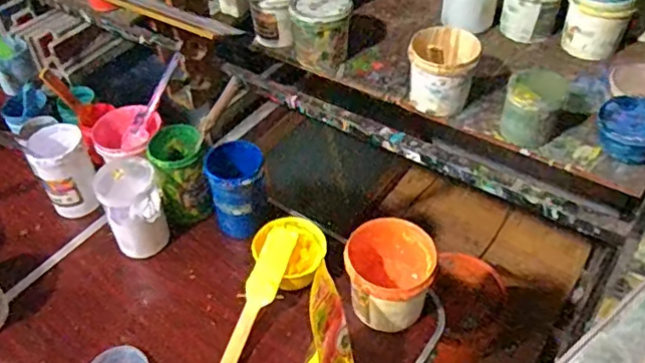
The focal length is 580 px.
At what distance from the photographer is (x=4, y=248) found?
95.3 cm

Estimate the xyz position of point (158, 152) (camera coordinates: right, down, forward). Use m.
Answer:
(-0.289, -0.051, 0.999)

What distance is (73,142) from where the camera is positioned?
38.61 inches

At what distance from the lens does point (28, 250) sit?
3.249ft

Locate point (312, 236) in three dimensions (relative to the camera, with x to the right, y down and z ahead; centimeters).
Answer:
(-1.7, 8.8, 94.2)

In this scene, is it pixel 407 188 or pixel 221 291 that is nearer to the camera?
pixel 221 291

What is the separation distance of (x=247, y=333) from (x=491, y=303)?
717mm

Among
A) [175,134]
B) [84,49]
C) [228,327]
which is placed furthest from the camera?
[84,49]

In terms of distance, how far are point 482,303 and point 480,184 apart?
47.5cm

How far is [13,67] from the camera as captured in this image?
48.53 inches

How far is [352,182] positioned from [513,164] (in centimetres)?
64.0

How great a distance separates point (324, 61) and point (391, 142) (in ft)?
0.80

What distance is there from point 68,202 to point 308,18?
557mm

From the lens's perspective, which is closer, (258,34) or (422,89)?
(422,89)

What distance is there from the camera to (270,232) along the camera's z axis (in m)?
0.91

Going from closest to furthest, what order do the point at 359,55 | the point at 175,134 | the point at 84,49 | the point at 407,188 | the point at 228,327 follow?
the point at 228,327 < the point at 175,134 < the point at 359,55 < the point at 84,49 < the point at 407,188

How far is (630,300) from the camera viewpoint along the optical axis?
1.600 ft

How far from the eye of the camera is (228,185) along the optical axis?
3.048 feet

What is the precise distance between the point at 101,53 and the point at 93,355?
37.64 inches

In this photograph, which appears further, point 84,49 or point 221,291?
point 84,49

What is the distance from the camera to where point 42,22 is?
1484mm

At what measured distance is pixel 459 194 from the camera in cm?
172.4

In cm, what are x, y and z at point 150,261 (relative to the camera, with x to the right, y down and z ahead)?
(-29.8, 13.8, 99.2)
